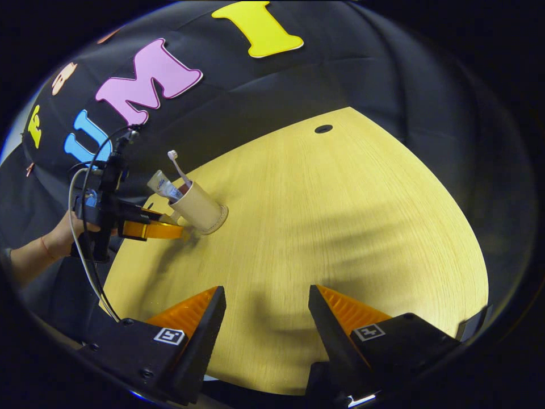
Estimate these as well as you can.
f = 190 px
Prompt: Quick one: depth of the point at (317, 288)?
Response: ~13.6 centimeters

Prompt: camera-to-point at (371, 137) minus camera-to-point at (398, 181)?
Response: ~10.5 centimeters

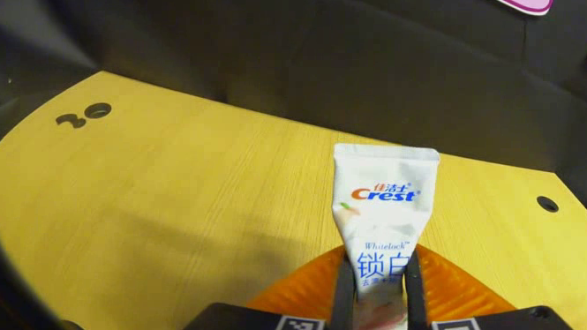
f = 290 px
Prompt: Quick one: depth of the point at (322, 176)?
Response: ~38.1 centimeters

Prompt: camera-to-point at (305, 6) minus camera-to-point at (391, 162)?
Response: ~19.7 centimeters

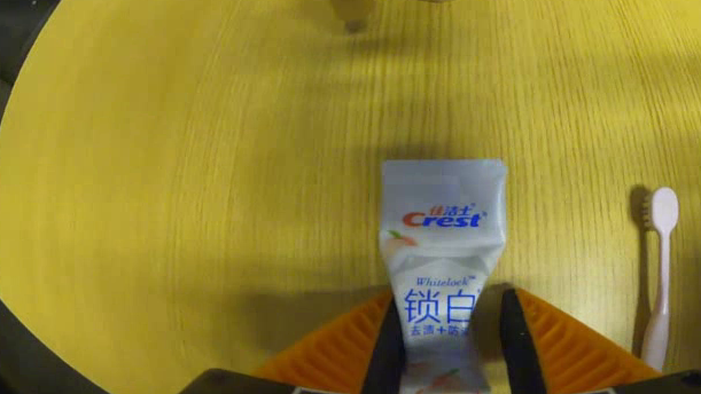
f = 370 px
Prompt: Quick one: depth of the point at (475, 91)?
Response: ~16.5 centimeters

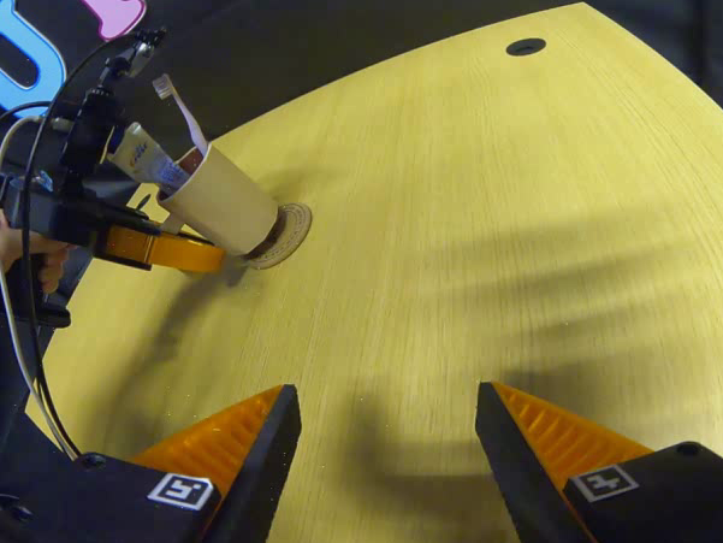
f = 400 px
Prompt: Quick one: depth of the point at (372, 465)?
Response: ~21.0 centimeters

